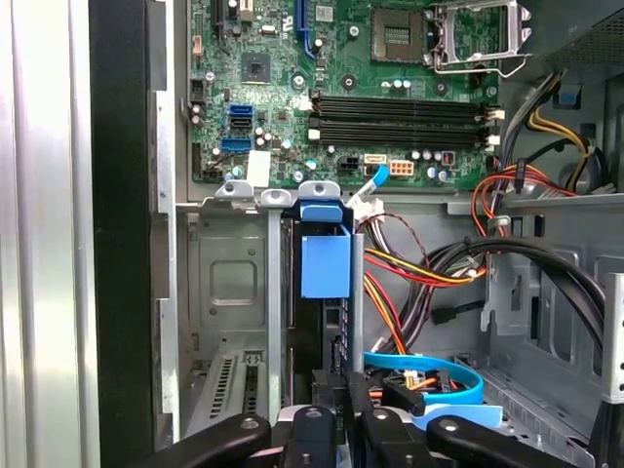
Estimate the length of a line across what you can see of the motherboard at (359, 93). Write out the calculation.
Actual size: about 24.4 cm
Endpoints: (189, 92), (496, 95)
Size in the image = sqrt((496 - 189)^2 + (95 - 92)^2) = 307 px
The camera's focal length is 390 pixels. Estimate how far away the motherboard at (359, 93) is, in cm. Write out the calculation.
Distance from the camera = focal length * actual size / size in the image = 390 * 24.4 / 307 = 31.0 cm
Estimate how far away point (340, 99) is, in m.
0.29
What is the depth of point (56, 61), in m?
0.29
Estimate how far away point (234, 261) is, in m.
0.31
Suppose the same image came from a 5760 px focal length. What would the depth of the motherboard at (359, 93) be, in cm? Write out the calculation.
Distance from the camera = focal length * actual size / size in the image = 5760 * 24.4 / 307 = 457.8 cm
